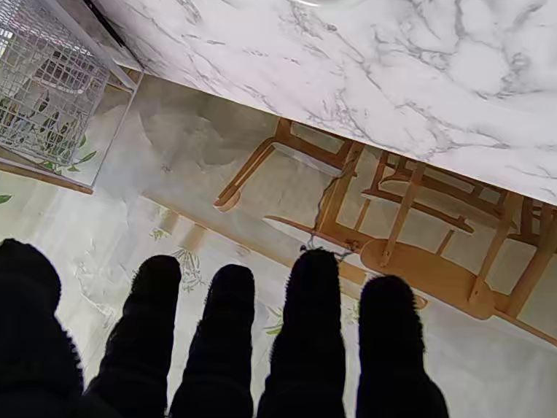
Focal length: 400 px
range to point (348, 303) ... 60 cm
depth at point (499, 125) ... 30 cm
point (133, 246) z-depth ... 68 cm
greater camera distance (point (395, 216), point (356, 85)) ... point (395, 216)
estimated depth of point (138, 238) ... 68 cm
